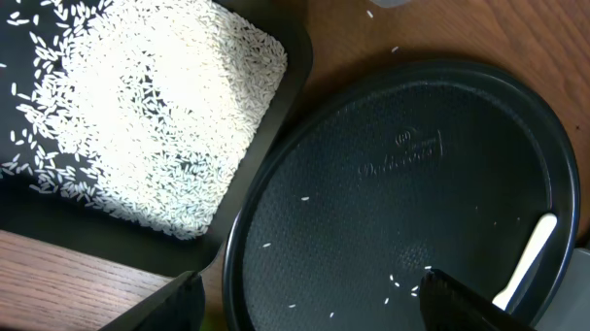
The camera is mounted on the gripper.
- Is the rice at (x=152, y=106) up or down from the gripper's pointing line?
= up
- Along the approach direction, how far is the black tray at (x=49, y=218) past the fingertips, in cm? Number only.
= 9.7
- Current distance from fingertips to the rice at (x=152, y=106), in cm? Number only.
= 17.8
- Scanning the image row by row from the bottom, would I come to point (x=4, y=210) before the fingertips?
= no
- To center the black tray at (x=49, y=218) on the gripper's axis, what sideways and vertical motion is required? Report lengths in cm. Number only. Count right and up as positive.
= (-17.0, -4.2)
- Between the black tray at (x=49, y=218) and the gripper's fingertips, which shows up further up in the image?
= the black tray at (x=49, y=218)
